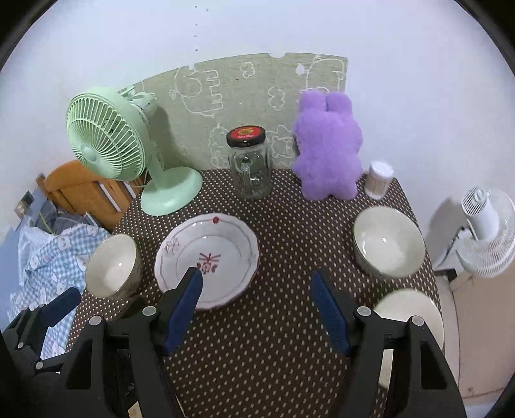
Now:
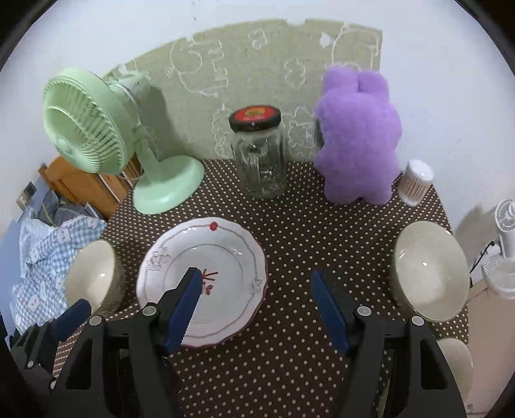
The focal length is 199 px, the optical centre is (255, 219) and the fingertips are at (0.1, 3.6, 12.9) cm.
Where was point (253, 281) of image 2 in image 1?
[249, 257]
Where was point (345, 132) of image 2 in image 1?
[317, 143]
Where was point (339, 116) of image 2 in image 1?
[311, 131]
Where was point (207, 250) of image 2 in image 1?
[211, 239]
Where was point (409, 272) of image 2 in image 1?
[372, 246]
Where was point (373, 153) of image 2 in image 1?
[340, 158]
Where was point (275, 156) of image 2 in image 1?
[261, 165]
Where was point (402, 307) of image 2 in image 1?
[370, 274]
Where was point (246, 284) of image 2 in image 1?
[244, 259]
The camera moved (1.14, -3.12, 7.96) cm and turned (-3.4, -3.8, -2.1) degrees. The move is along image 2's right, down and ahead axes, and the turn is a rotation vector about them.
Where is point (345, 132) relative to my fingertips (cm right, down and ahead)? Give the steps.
Match in image 1: (317, 143)
Lens distortion: too large to triangulate
Depth by eye ≈ 23.4 cm
Right of the camera ≈ 12.4 cm
Down from the camera ≈ -12.1 cm
From the fingertips = (right, down, depth) − fingertips = (12.4, -12.1, 23.4) − (0.1, 3.6, 12.9) = (12.3, -15.7, 10.5) cm
Would the fingertips close on that exact spot? no
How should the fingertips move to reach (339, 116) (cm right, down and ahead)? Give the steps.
Match in image 1: (311, 131)
Lens distortion: too large to triangulate
Depth by eye ≈ 23.0 cm
Right of the camera ≈ 11.6 cm
Down from the camera ≈ -14.2 cm
From the fingertips = (right, down, depth) − fingertips = (11.6, -14.2, 23.0) − (0.1, 3.6, 12.9) = (11.5, -17.8, 10.1) cm
Would the fingertips close on that exact spot? no
